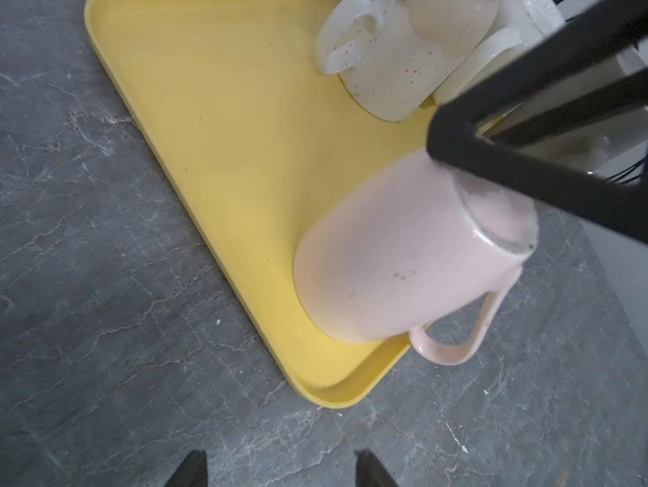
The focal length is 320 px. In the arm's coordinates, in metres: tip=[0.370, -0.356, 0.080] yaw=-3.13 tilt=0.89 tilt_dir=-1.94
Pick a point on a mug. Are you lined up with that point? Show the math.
Mug: pixel (429, 240)
Spot straight below the gripper: (215, 442)
Error right in the picture ≈ 0.060 m
Error up in the picture ≈ 0.074 m
Picture right, in the arm's axes = (cos(yaw), sin(yaw)) = (cos(-3.13), sin(-3.13)) = (-1.000, -0.012)
Picture up, in the arm's axes = (-sin(yaw), cos(yaw)) = (0.012, -1.000)
Move = error right × picture right + error up × picture up = 0.060 × (-1.000, -0.012) + 0.074 × (0.012, -1.000) = (-0.059, -0.075) m
Target = tip + move = (0.370, -0.356) + (-0.059, -0.075) = (0.311, -0.431) m
Length of the move = √((-0.059)² + (-0.075)²) = 0.095 m
Lined up (within 0.02 m)? 0.095 ≥ 0.02, so no
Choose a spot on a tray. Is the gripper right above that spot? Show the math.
Tray: pixel (261, 137)
Spot straight below the gripper: (215, 442)
Error right in the picture ≈ 0.019 m
Error up in the picture ≈ 0.177 m
Picture right, in the arm's axes = (cos(yaw), sin(yaw)) = (cos(-3.13), sin(-3.13)) = (-1.000, -0.012)
Picture up, in the arm's axes = (-sin(yaw), cos(yaw)) = (0.012, -1.000)
Move = error right × picture right + error up × picture up = 0.019 × (-1.000, -0.012) + 0.177 × (0.012, -1.000) = (-0.017, -0.177) m
Target = tip + move = (0.370, -0.356) + (-0.017, -0.177) = (0.353, -0.533) m
Length of the move = √((-0.017)² + (-0.177)²) = 0.178 m
Lined up (within 0.02 m)? 0.178 ≥ 0.02, so no
